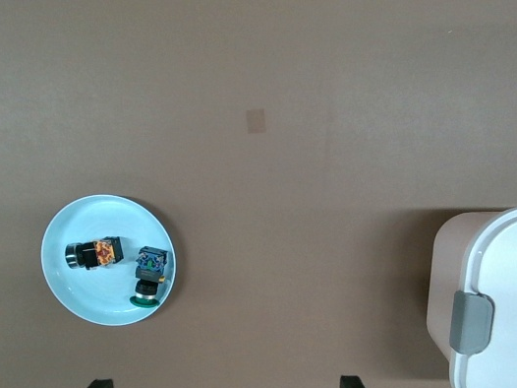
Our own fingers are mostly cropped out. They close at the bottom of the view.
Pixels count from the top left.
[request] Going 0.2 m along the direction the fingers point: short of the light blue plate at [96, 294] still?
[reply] Yes.
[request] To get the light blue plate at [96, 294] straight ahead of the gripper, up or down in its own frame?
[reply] Down.
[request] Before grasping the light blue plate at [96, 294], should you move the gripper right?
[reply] No.
